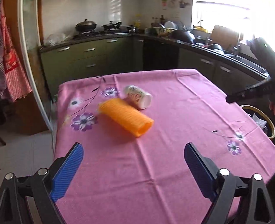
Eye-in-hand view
**How far is the orange ribbed tube at (126, 120) from me, looking through this camera in inches? No need to be exact.**
The camera is 11in from the orange ribbed tube at (126, 120).

**The surface at (162, 160): more than 5.7in from the lens or not? Answer yes or no.**
yes

**distance camera the pink tablecloth at (155, 172)
I need it in inches. No need to be exact.**
9in from the camera.

**Would the white bottle at (138, 96) be farther from the viewpoint than the surface at (111, 89)? Answer yes or no.**
no

